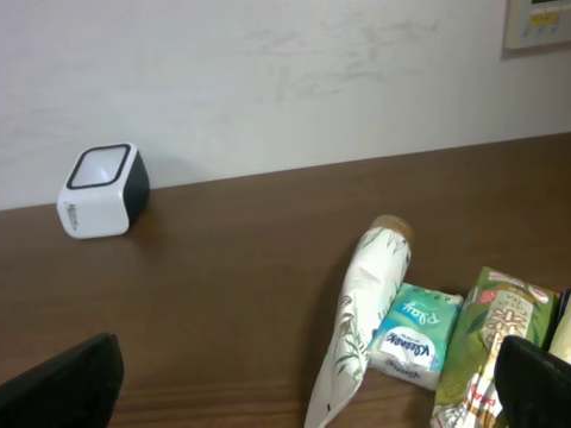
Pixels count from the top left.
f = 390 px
depth from camera for the teal packet located at (412, 338)
In mm, please. Use a full sentence.
Seen from the camera, the teal packet located at (412, 338) lies at a depth of 266 millimeters.
I'm about to grab the teal packet located at (412, 338). How wide is it, in mm? Use a full sentence.
The real width of the teal packet located at (412, 338) is roughly 46 millimeters.
